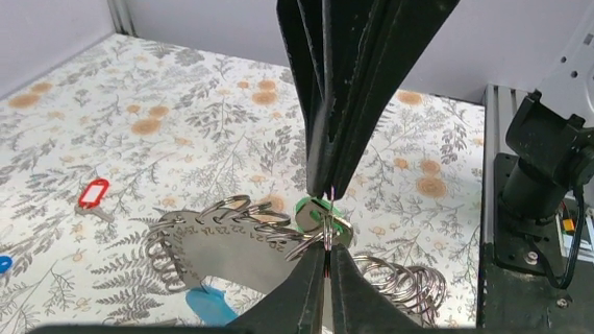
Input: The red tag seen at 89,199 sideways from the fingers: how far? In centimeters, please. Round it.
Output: left by 28
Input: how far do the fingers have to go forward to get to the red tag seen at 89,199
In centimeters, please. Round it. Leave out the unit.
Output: 22
